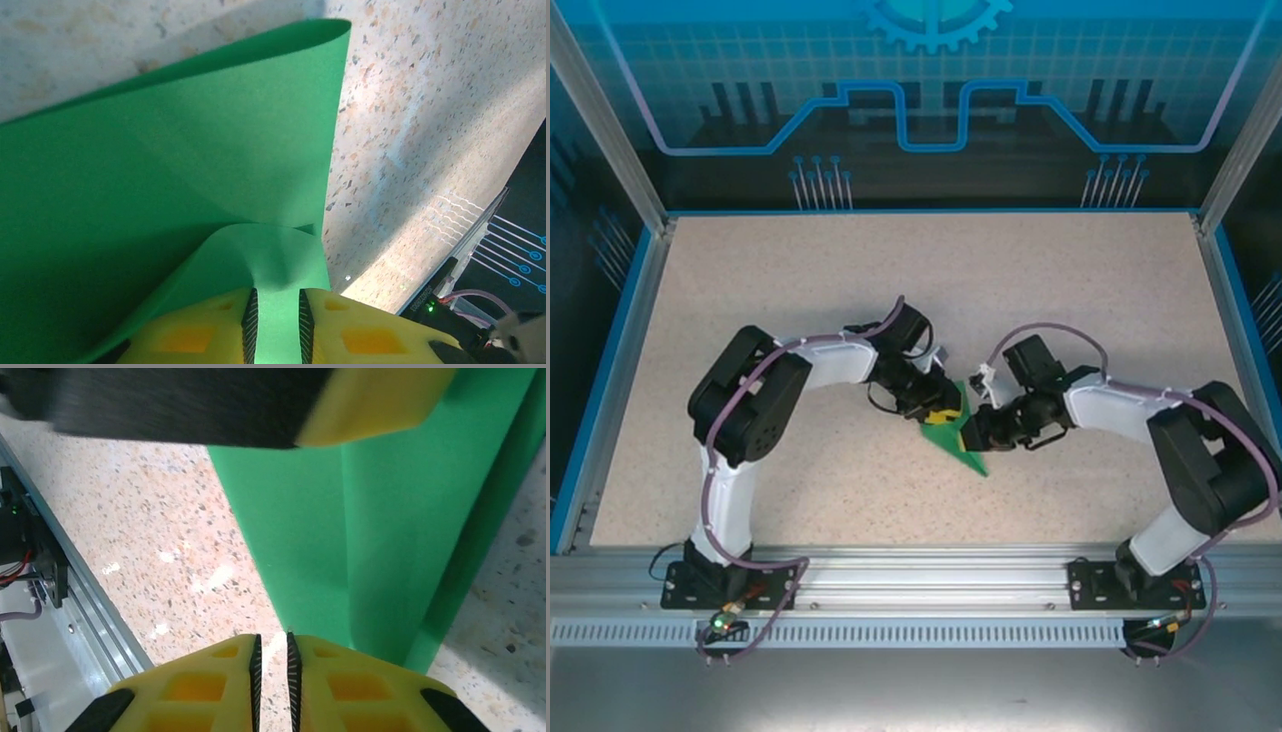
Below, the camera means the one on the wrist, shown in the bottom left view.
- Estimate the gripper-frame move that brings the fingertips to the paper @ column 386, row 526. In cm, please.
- 3.2 cm to the right / 2.6 cm up / 2.1 cm forward
